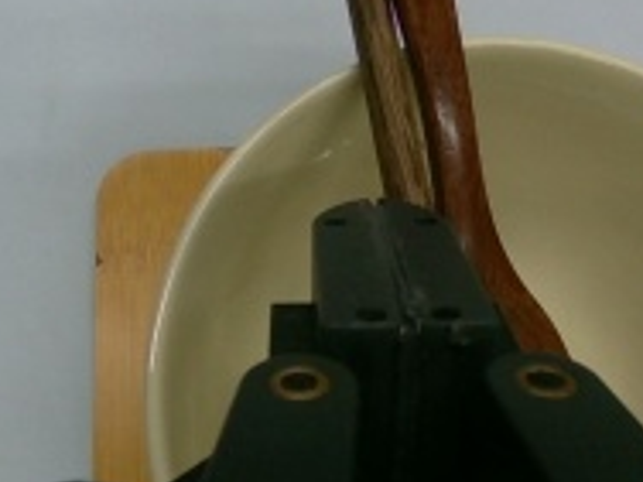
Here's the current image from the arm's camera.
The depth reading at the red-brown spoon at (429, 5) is 12.5 cm.
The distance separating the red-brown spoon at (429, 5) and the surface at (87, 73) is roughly 11.3 cm.
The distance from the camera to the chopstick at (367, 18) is 12.6 cm.
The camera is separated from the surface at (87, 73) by 20.2 cm.
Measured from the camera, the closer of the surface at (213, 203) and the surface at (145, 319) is the surface at (213, 203).
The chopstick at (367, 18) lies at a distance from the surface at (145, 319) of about 9.1 cm.
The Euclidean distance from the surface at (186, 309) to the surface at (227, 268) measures 1.5 cm.
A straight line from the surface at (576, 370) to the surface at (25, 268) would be 14.6 cm long.
